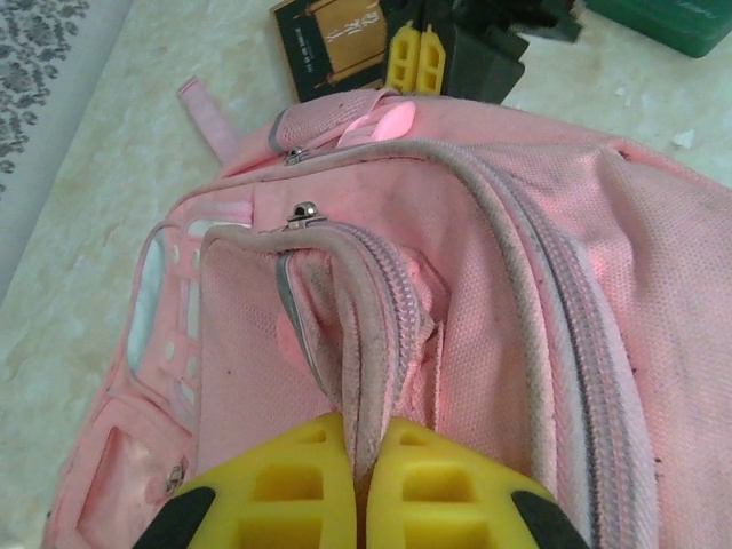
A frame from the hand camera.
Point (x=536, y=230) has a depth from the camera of 9.7 cm.
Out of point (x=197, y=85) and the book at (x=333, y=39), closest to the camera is the book at (x=333, y=39).
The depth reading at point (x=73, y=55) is 51.7 cm.
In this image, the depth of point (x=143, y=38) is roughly 53.3 cm.
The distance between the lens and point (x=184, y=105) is 47.4 cm.
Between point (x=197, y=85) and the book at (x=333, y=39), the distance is 16.4 cm.
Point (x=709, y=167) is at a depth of 29.4 cm.
